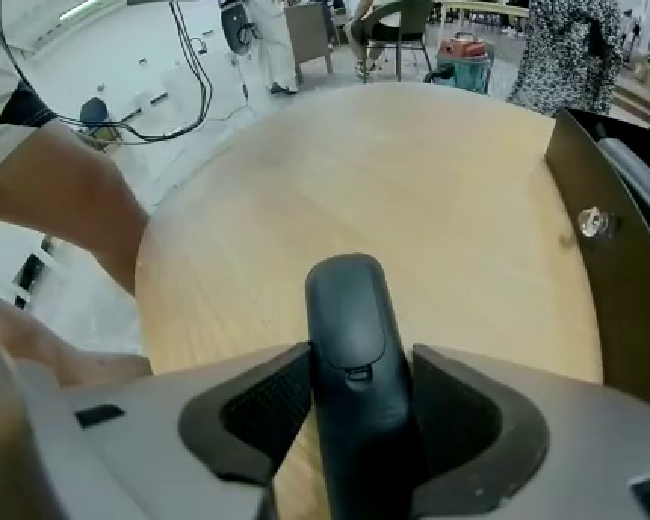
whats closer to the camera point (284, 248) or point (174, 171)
Point (284, 248).
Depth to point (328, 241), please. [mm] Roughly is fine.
160 millimeters.
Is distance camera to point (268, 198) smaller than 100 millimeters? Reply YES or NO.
NO.
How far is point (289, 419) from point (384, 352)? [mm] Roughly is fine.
49 millimeters.
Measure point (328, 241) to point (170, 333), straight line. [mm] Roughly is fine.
131 millimeters.
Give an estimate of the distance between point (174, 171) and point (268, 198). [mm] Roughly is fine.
1682 millimeters.
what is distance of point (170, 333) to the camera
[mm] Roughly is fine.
149 millimeters.
